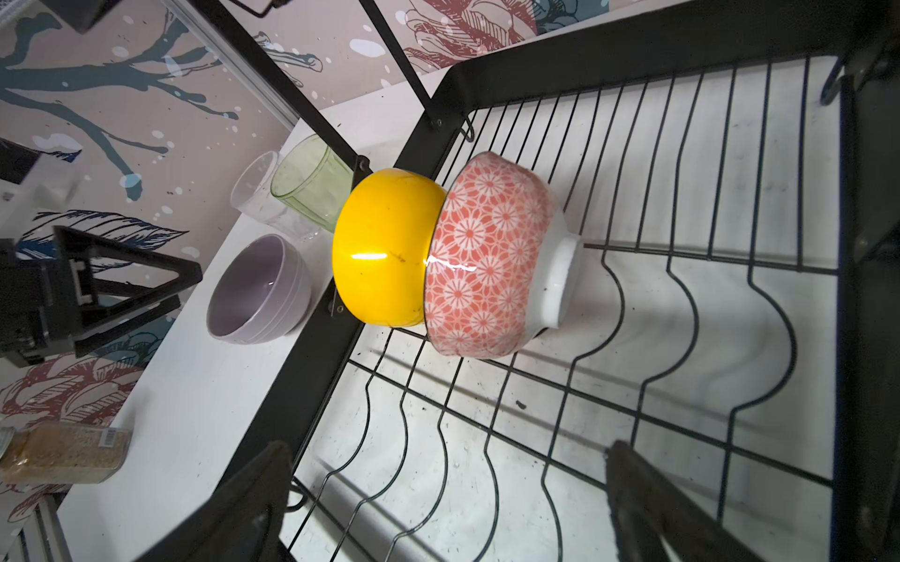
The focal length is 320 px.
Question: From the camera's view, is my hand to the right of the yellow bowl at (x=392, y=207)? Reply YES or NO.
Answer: YES

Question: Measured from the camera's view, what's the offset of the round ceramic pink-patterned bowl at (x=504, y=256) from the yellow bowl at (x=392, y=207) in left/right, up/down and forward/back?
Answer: right by 2.3 inches / down by 1.2 inches / back by 2.0 inches

